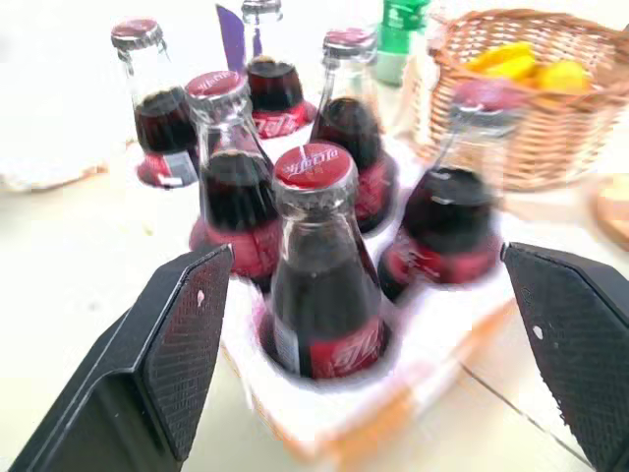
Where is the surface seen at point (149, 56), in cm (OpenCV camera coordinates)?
(-9.3, -10.4, 22.3)

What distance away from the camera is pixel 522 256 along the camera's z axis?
0.308ft

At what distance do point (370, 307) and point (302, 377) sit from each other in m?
0.044

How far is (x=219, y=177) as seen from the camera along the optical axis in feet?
0.618

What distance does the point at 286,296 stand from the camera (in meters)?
0.158

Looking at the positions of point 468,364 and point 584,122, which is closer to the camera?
point 468,364

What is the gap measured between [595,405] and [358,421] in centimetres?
10.9

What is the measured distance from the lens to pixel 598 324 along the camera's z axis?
6.7 cm

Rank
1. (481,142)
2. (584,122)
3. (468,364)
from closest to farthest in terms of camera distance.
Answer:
(481,142) < (468,364) < (584,122)

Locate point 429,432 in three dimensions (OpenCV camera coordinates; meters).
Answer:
(0.072, 0.119, 0.232)

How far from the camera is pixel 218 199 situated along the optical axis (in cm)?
19.2

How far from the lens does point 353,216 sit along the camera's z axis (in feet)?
0.493

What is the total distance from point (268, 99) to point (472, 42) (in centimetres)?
32.4

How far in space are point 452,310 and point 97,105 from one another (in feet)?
1.265

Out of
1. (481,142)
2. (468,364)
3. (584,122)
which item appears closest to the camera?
(481,142)

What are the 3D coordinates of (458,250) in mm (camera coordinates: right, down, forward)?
(70, 7, 182)

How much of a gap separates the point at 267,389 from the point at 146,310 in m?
0.112

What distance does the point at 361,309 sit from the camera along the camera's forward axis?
16.0cm

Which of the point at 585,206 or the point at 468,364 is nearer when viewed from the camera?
the point at 468,364

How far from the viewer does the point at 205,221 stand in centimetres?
20.4

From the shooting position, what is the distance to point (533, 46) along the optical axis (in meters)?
0.482

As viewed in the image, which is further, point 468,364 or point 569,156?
point 569,156

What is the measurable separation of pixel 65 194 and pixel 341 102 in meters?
0.355
